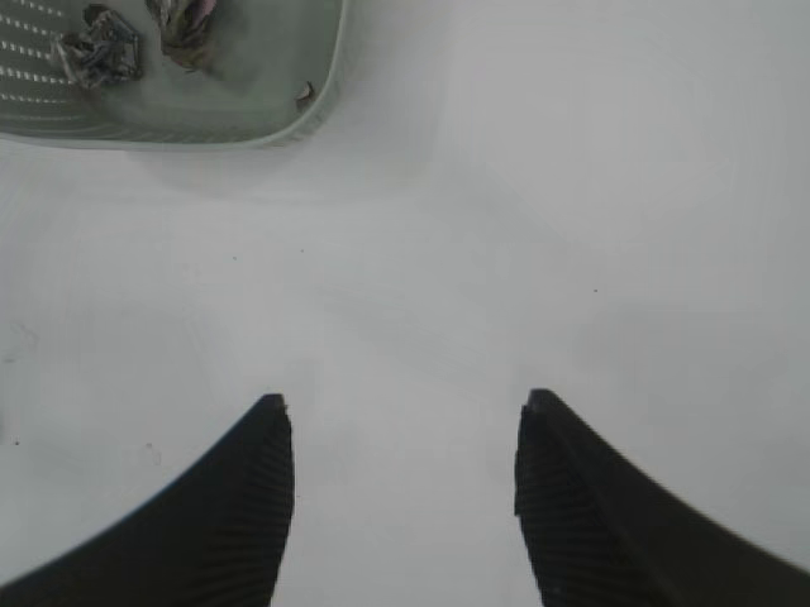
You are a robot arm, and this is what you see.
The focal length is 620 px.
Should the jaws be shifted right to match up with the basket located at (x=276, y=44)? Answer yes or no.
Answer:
No.
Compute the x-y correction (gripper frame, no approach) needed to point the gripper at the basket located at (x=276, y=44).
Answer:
The gripper should go 56 millimetres to the left and 52 millimetres up.
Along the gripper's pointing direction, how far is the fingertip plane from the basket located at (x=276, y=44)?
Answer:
Looks like 224 millimetres.
